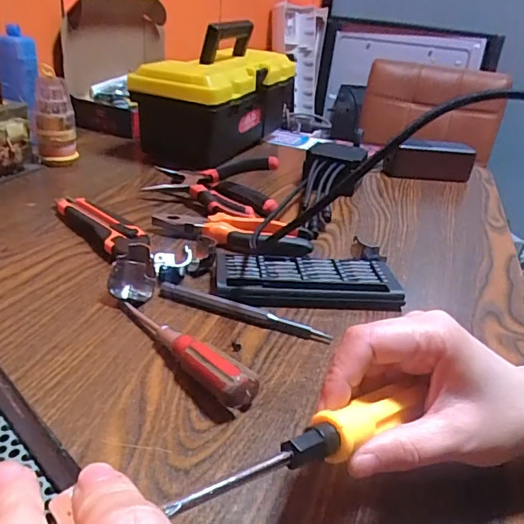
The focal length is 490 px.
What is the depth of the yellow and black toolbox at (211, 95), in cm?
78.2
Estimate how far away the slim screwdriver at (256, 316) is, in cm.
37.3
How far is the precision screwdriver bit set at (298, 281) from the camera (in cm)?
42.9
